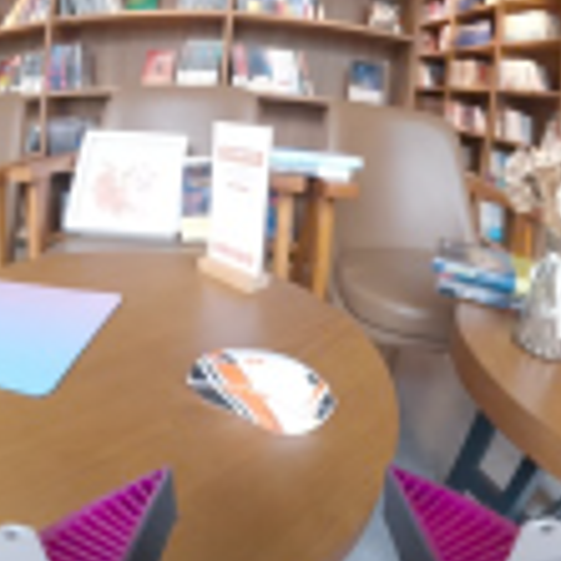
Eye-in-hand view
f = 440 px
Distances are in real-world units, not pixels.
straight-line distance the spot at pixel (432, 184) to the spot at pixel (437, 27)	134.7 inches.
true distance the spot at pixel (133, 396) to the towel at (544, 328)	Towel not visible.
the spot at pixel (553, 73)-the mouse closer to camera	The mouse.
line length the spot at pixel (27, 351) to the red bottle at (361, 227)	Red bottle not visible.
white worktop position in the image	No white worktop in this image.
round wooden worktop pixel	(22, 477)
pixel of the pale mat	(2, 336)
